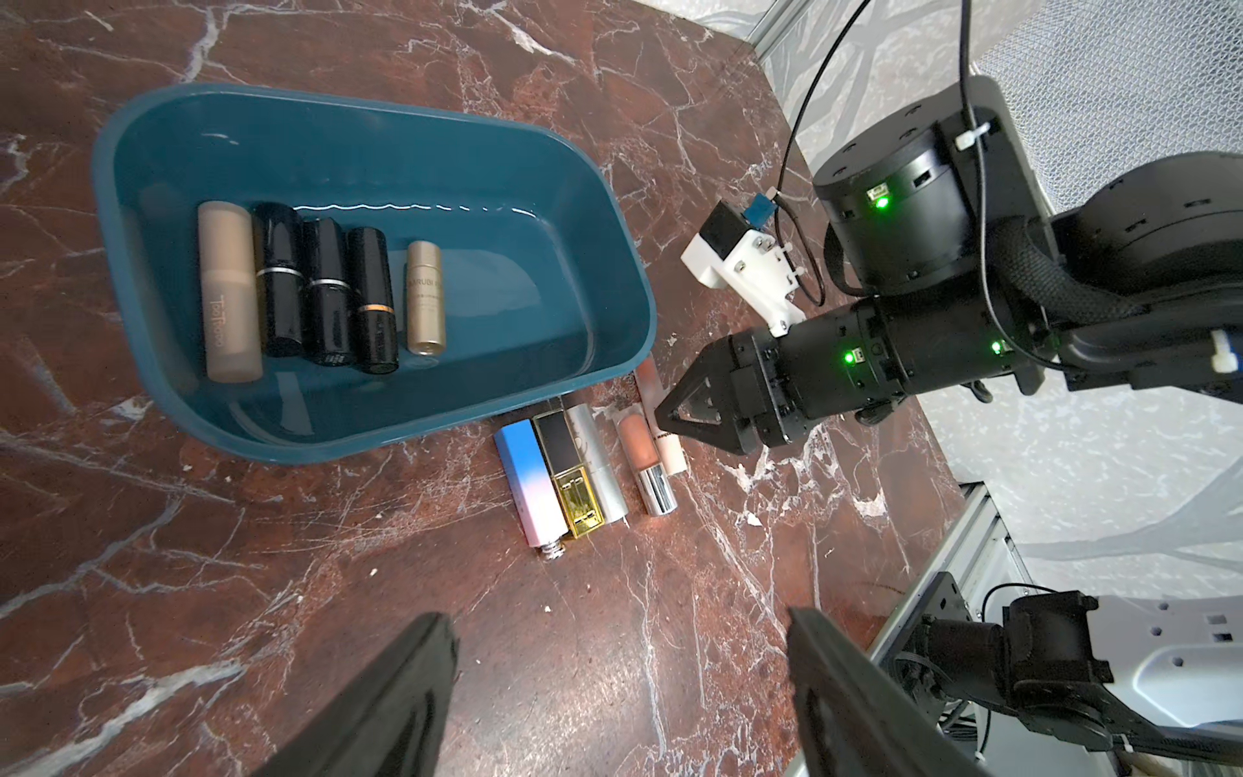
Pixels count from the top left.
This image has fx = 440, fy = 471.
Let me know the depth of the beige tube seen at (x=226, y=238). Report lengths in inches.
~8.4 inches.
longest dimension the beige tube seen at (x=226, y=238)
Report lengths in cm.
~8.6 centimeters.
